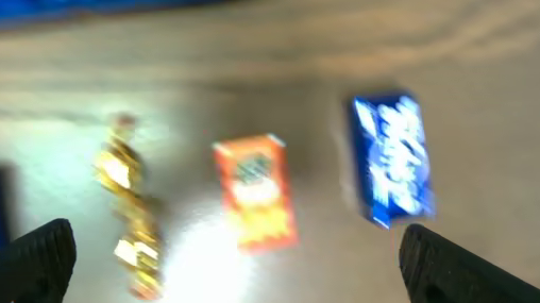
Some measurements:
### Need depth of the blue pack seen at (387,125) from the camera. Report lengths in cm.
20.7

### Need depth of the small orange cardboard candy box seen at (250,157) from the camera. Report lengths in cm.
20.6

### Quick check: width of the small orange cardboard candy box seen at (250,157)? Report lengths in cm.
3.9

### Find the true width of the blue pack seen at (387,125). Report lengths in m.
0.042

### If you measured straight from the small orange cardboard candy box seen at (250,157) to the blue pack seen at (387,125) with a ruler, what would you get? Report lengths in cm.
8.5

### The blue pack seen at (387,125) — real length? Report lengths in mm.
74

